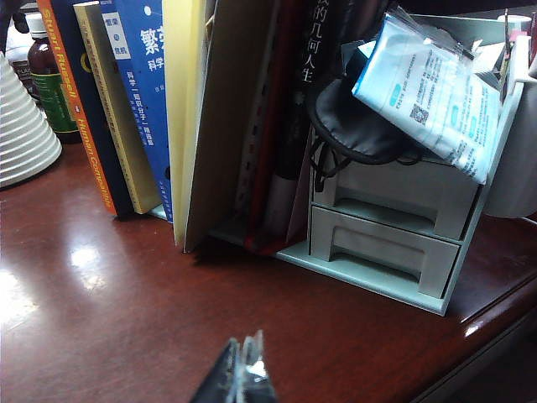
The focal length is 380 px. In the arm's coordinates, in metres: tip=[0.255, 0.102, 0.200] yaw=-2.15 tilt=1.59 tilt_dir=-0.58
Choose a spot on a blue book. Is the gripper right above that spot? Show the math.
Blue book: pixel (142, 92)
Going straight down, the gripper lands: below the image
Gap right in the image ≈ -0.111 m
Gap up in the image ≈ 0.269 m
Image right, in the arm's axes = (cos(yaw), sin(yaw)) = (cos(-2.15), sin(-2.15)) = (-0.547, -0.837)
Image up, in the arm's axes = (-sin(yaw), cos(yaw)) = (0.837, -0.547)
Move = gap right × image right + gap up × image up = -0.111 × (-0.547, -0.837) + 0.269 × (0.837, -0.547) = (0.286, -0.054) m
New position = tip + move = (0.255, 0.102) + (0.286, -0.054) = (0.541, 0.048) m
Length of the move = √(0.286² + (-0.054)²) = 0.291 m
Lined up (within 0.02 m)? 0.291 ≥ 0.02, so no
